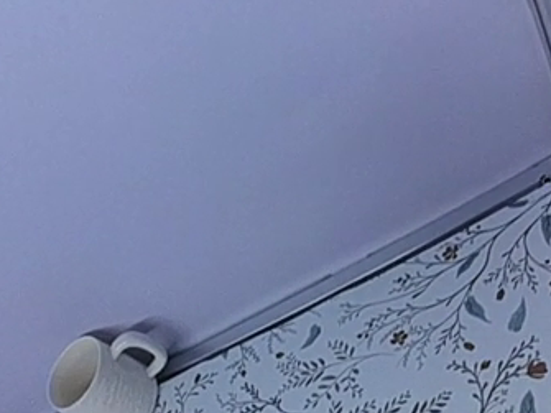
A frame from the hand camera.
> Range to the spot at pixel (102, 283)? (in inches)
21.9in
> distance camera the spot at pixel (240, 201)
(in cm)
51.2cm
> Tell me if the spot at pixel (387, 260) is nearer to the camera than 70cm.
Yes
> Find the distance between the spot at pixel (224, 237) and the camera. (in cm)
53.5cm
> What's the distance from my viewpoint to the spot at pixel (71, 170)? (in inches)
18.5in
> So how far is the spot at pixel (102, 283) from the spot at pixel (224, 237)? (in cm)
14.0cm
